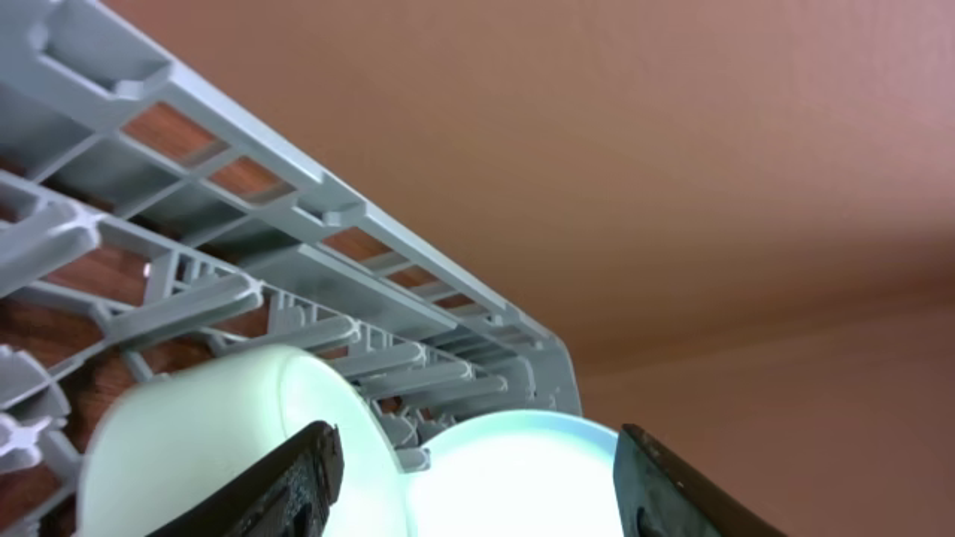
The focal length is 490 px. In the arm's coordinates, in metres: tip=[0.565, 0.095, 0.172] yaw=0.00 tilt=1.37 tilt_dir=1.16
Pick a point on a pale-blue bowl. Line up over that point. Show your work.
Pale-blue bowl: at (181, 439)
Spot straight below the gripper: (124, 501)
Offset right in the picture ≈ 0.004 m
Offset up in the picture ≈ 0.017 m
Picture right, in the arm's axes = (cos(yaw), sin(yaw)) = (cos(0.00), sin(0.00)) = (1.000, 0.000)
Picture up, in the arm's axes = (-sin(yaw), cos(yaw)) = (0.000, 1.000)
Move = offset right × picture right + offset up × picture up = 0.004 × (1.000, 0.000) + 0.017 × (0.000, 1.000) = (0.004, 0.017) m
Goal = tip + move = (0.565, 0.095) + (0.004, 0.017) = (0.569, 0.112) m
Distance to move = √(0.004² + 0.017²) = 0.017 m
Already lined up (within 0.02 m)? 0.017 < 0.02, so yes
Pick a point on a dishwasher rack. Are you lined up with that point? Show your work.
Dishwasher rack: at (226, 166)
Spot straight below the gripper: (124, 501)
Offset right in the picture ≈ -0.022 m (measured in the arm's xy plane; from this camera angle, the point appears right of the landing spot)
Offset up in the picture ≈ 0.115 m
Picture right, in the arm's axes = (cos(yaw), sin(yaw)) = (cos(0.00), sin(0.00)) = (1.000, 0.000)
Picture up, in the arm's axes = (-sin(yaw), cos(yaw)) = (0.000, 1.000)
Move = offset right × picture right + offset up × picture up = -0.022 × (1.000, 0.000) + 0.115 × (0.000, 1.000) = (-0.022, 0.115) m
Goal = tip + move = (0.565, 0.095) + (-0.022, 0.115) = (0.543, 0.210) m
Distance to move = √((-0.022)² + 0.115²) = 0.117 m
Lined up (within 0.02 m)? 0.117 ≥ 0.02, so no
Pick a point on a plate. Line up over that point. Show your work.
Plate: at (515, 478)
Spot straight below the gripper: (124, 501)
Offset right in the picture ≈ 0.177 m
Offset up in the picture ≈ 0.046 m
Picture right, in the arm's axes = (cos(yaw), sin(yaw)) = (cos(0.00), sin(0.00)) = (1.000, 0.000)
Picture up, in the arm's axes = (-sin(yaw), cos(yaw)) = (0.000, 1.000)
Move = offset right × picture right + offset up × picture up = 0.177 × (1.000, 0.000) + 0.046 × (0.000, 1.000) = (0.177, 0.046) m
Goal = tip + move = (0.565, 0.095) + (0.177, 0.046) = (0.742, 0.141) m
Distance to move = √(0.177² + 0.046²) = 0.183 m
Already lined up (within 0.02 m)? 0.183 ≥ 0.02, so no
